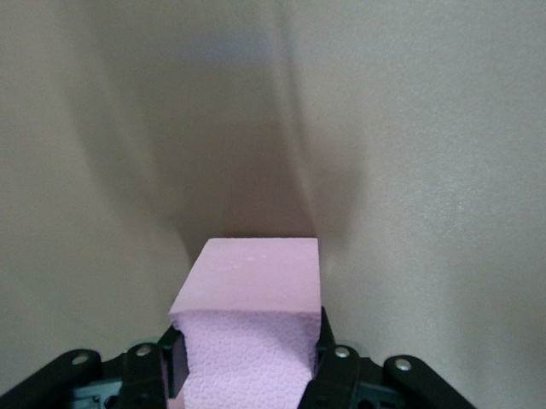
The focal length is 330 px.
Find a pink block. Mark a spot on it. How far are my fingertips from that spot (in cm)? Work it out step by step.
Where the fingertips would meet: pixel (254, 333), depth ≈ 16.4 cm
Pink block: pixel (245, 310), depth ≈ 11.8 cm
Forward = object depth - fingertip depth = 11.8 - 16.4 = -4.6 cm
Right of the fingertips ≈ -0.1 cm
Down from the fingertips ≈ -2.5 cm
Distance = √(forward² + right² + down²) = √((-4.6)² + (-0.1)² + (-2.5)²) = 5.2 cm
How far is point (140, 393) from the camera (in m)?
0.086
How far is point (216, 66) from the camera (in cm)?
15.1
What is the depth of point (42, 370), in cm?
10.1
